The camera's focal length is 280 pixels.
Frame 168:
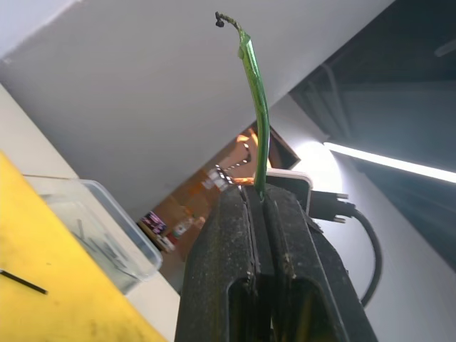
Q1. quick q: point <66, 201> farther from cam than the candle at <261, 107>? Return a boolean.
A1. True

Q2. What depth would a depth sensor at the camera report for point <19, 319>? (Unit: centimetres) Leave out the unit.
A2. 23.8

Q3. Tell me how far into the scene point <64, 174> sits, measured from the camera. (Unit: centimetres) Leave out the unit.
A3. 56.9

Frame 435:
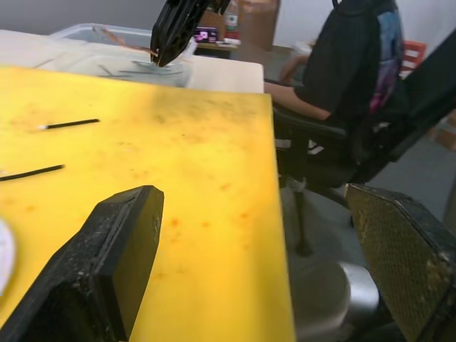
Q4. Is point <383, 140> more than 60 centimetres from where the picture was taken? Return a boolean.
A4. True

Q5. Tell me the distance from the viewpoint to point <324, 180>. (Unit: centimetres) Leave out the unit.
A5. 88.8

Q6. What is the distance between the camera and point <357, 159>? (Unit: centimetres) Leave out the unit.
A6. 87.6

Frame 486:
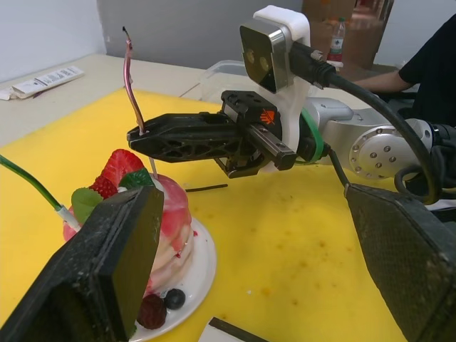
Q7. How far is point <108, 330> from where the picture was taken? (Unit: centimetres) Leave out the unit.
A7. 6.0

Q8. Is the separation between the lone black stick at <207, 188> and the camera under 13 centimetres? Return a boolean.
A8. False

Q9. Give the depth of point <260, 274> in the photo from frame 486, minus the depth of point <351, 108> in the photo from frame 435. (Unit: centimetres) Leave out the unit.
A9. -59.1

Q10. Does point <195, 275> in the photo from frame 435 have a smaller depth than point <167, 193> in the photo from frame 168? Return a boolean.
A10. True

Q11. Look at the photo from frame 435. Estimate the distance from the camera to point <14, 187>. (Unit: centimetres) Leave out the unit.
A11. 21.5

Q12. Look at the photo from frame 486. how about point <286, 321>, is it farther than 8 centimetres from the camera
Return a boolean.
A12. True

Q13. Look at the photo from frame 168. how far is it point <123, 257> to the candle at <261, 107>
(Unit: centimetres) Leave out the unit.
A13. 47.2

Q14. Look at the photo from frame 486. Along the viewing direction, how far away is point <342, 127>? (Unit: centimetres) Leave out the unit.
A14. 23.2

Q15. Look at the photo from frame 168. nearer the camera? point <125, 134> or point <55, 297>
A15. point <55, 297>

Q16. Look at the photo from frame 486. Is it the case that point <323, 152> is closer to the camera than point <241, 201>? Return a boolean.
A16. True

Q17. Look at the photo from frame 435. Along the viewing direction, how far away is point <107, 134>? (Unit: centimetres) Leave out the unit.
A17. 28.7

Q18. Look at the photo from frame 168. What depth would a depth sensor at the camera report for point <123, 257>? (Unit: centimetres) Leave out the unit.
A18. 47.8

